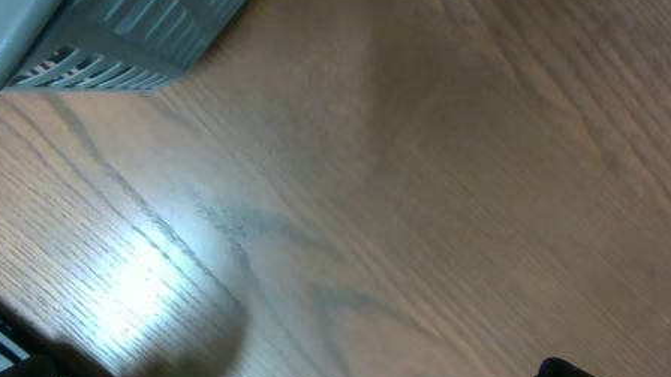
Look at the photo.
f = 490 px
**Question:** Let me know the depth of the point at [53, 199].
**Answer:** 35.5 cm.

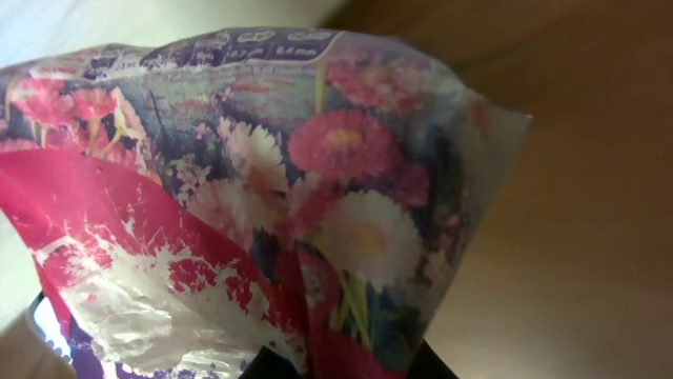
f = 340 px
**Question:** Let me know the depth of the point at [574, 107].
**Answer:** 20.0 cm.

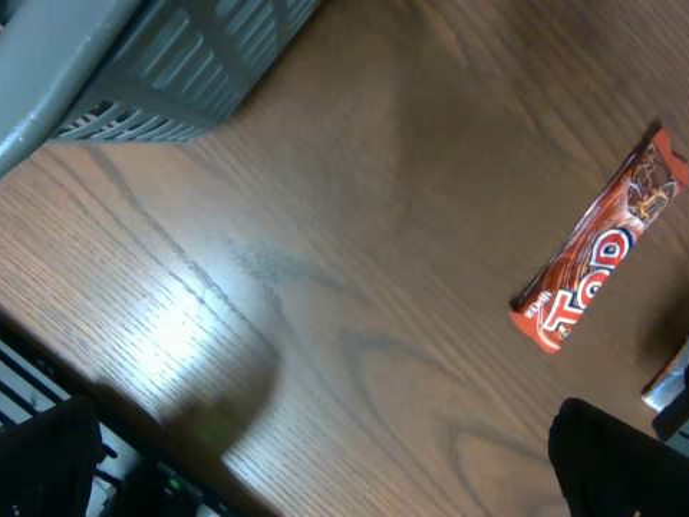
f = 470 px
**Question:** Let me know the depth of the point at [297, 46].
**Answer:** 35.2 cm.

